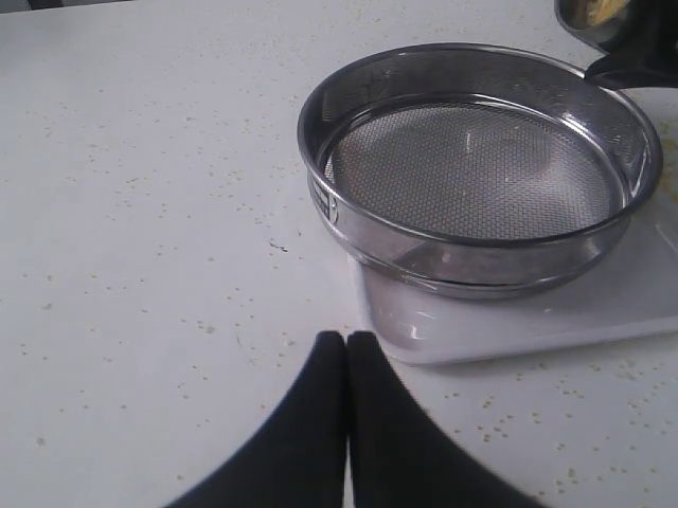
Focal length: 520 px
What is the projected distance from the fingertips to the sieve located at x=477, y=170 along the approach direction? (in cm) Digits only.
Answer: 24.1
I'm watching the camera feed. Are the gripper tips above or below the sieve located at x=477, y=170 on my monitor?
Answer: below
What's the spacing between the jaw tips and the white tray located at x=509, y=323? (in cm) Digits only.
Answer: 18.2
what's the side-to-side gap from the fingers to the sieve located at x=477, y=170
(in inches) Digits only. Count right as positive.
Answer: +3.6
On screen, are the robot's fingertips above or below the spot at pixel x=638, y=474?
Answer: above
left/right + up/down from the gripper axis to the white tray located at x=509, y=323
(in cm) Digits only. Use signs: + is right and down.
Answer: (+8.9, +7.2)
